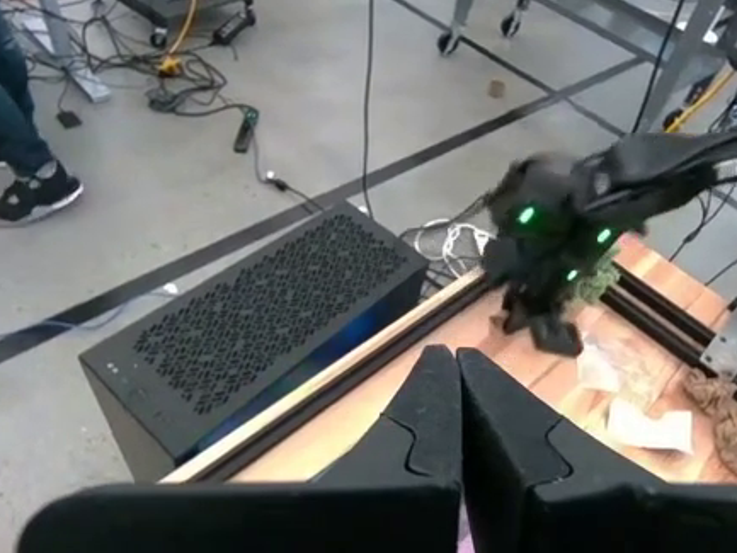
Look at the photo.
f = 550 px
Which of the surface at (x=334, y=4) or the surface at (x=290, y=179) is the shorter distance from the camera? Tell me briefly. The surface at (x=290, y=179), it seems.
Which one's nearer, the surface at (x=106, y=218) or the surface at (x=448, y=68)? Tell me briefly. The surface at (x=106, y=218) is closer to the camera.
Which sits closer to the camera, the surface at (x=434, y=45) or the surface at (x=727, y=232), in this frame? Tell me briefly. The surface at (x=727, y=232) is the nearer one.
